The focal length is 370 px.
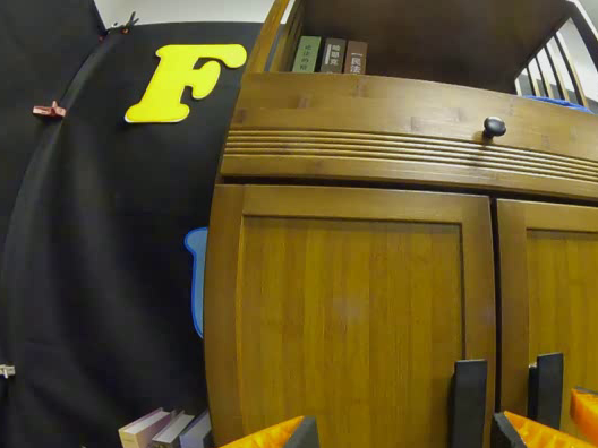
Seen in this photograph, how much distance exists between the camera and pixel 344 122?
35.9 cm

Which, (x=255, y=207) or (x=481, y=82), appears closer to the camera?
(x=255, y=207)

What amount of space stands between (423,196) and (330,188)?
0.088m

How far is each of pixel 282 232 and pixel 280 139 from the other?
109mm

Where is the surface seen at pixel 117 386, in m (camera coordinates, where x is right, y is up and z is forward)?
(-0.435, -0.381, 0.662)

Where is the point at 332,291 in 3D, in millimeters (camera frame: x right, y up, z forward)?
(28, -67, 313)

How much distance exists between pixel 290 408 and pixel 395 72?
884mm

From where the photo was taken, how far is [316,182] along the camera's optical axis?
34.8cm

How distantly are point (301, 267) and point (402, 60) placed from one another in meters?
0.741

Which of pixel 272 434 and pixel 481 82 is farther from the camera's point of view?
pixel 481 82

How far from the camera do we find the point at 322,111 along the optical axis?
0.366m

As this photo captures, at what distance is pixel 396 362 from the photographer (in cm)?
29.1

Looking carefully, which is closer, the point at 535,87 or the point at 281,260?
the point at 281,260

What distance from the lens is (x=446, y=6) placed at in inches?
23.41

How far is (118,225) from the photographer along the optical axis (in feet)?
2.492

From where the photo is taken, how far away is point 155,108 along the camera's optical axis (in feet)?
2.784

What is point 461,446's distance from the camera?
0.237 meters

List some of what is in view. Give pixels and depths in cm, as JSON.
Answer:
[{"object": "shoe cabinet", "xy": [359, 143], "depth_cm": 35.0}]
